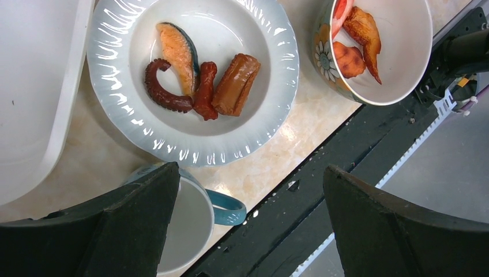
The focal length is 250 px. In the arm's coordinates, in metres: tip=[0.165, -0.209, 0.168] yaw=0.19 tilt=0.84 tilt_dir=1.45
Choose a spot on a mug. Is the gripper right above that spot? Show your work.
Mug: pixel (196, 216)
Going straight down, the gripper lands at: (211, 148)
Error right in the image ≈ -0.024 m
Error up in the image ≈ -0.049 m
Image right, in the arm's axes = (cos(yaw), sin(yaw)) = (cos(0.19), sin(0.19)) = (0.982, 0.189)
Image up, in the arm's axes = (-sin(yaw), cos(yaw)) = (-0.189, 0.982)
Move = error right * image right + error up * image up = -0.024 * (0.982, 0.189) + (-0.049) * (-0.189, 0.982) = (-0.014, -0.053) m
Goal = tip + move = (0.165, -0.209) + (-0.014, -0.053) = (0.151, -0.262) m
Length of the move = sqrt((-0.014)^2 + (-0.053)^2) = 0.055 m
Lined up (within 0.02 m)? 0.055 >= 0.02, so no
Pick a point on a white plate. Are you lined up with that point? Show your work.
White plate: pixel (231, 27)
Going straight down, the gripper lands at: (211, 148)
Error right in the image ≈ 0.027 m
Error up in the image ≈ 0.134 m
Image right, in the arm's axes = (cos(yaw), sin(yaw)) = (cos(0.19), sin(0.19)) = (0.982, 0.189)
Image up, in the arm's axes = (-sin(yaw), cos(yaw)) = (-0.189, 0.982)
Move = error right * image right + error up * image up = 0.027 * (0.982, 0.189) + 0.134 * (-0.189, 0.982) = (0.001, 0.137) m
Goal = tip + move = (0.165, -0.209) + (0.001, 0.137) = (0.166, -0.072) m
Length of the move = sqrt(0.001^2 + 0.137^2) = 0.137 m
Lined up (within 0.02 m)? 0.137 >= 0.02, so no
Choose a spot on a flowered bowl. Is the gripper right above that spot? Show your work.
Flowered bowl: pixel (406, 34)
Going straight down, the gripper lands at: (211, 148)
Error right in the image ≈ 0.252 m
Error up in the image ≈ 0.142 m
Image right, in the arm's axes = (cos(yaw), sin(yaw)) = (cos(0.19), sin(0.19)) = (0.982, 0.189)
Image up, in the arm's axes = (-sin(yaw), cos(yaw)) = (-0.189, 0.982)
Move = error right * image right + error up * image up = 0.252 * (0.982, 0.189) + 0.142 * (-0.189, 0.982) = (0.221, 0.187) m
Goal = tip + move = (0.165, -0.209) + (0.221, 0.187) = (0.386, -0.022) m
Length of the move = sqrt(0.221^2 + 0.187^2) = 0.289 m
Lined up (within 0.02 m)? 0.289 >= 0.02, so no
